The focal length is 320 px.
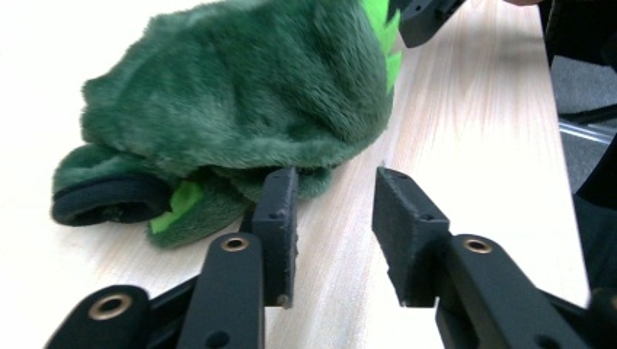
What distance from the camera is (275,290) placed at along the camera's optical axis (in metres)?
0.078

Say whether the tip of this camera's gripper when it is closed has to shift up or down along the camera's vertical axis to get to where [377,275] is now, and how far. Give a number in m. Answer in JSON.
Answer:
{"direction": "down", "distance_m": 0.041}

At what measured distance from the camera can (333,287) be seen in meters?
0.148

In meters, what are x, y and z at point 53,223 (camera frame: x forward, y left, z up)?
(0.158, 0.129, -0.025)

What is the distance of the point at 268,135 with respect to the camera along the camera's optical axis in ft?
0.451

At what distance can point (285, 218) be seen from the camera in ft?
0.248

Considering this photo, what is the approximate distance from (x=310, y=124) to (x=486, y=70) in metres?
0.200

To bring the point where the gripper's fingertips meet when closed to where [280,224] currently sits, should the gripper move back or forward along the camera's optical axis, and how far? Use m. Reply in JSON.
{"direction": "back", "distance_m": 0.040}

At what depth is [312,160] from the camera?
0.139 meters

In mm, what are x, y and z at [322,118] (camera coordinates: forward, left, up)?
(135, -6, 24)

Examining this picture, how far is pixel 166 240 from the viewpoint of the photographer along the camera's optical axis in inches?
5.86

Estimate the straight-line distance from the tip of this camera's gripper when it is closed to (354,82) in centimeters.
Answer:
4.7

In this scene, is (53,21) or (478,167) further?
(53,21)

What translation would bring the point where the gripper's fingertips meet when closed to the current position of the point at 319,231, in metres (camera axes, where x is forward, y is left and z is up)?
(0.050, 0.004, -0.022)

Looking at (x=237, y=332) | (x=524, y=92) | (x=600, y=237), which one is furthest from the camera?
(x=600, y=237)

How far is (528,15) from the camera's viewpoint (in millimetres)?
321

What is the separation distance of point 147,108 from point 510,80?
0.264 metres

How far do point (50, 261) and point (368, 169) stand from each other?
0.169m

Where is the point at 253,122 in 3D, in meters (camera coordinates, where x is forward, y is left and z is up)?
(0.136, 0.024, 0.022)

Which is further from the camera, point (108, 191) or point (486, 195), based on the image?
point (486, 195)

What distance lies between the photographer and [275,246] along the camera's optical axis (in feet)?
0.246

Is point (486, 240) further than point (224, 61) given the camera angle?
No

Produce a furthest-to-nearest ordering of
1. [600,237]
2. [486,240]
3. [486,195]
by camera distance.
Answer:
[600,237]
[486,195]
[486,240]

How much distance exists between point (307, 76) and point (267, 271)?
3.21 inches

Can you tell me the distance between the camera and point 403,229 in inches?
3.21
